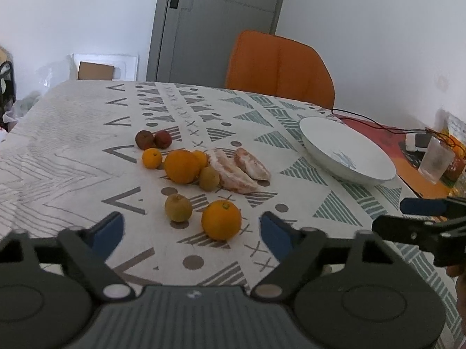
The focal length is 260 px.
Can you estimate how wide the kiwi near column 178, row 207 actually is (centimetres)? It's about 2.8 centimetres across.
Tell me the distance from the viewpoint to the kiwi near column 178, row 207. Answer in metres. The kiwi near column 178, row 207 sits about 0.243 metres away.
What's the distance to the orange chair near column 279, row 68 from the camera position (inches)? Around 35.9 inches.
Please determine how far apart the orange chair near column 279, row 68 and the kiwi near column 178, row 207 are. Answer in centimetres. approx 84.0 centimetres
